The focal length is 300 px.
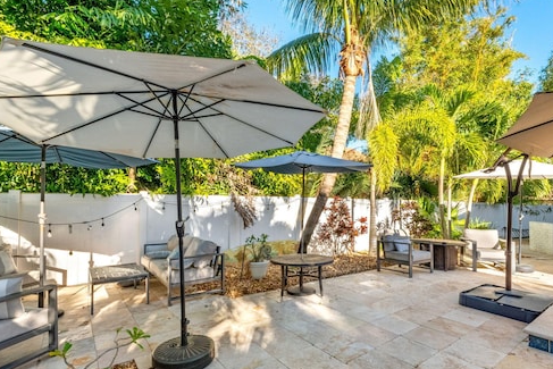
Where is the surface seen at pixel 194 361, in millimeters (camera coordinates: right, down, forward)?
(-729, 1616, 2707)

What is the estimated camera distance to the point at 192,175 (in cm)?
699

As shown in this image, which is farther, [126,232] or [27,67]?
[126,232]

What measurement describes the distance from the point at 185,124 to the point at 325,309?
3.21m

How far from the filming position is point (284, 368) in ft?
8.87

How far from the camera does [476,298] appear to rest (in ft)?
13.5

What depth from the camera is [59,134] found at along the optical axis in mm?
3575

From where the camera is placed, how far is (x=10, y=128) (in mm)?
3425

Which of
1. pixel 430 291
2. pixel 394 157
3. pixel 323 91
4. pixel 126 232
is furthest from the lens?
pixel 323 91

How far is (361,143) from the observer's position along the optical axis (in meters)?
11.1

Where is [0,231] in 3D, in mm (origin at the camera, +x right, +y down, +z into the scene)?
(-4593, 809, 5444)

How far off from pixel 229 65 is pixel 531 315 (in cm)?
468

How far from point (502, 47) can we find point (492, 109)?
861cm

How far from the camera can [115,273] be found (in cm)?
464

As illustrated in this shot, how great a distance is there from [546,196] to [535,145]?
11330mm

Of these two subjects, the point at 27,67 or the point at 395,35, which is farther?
the point at 395,35

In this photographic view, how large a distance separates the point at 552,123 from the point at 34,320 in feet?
19.2

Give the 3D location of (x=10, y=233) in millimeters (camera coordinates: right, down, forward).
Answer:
(-4470, 856, 5484)

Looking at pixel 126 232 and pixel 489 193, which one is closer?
pixel 126 232

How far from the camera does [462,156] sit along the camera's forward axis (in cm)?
800

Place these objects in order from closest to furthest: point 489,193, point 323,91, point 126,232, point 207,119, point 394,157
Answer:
point 207,119 → point 126,232 → point 394,157 → point 489,193 → point 323,91

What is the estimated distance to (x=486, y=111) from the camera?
26.4 feet

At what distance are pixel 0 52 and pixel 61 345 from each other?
296cm
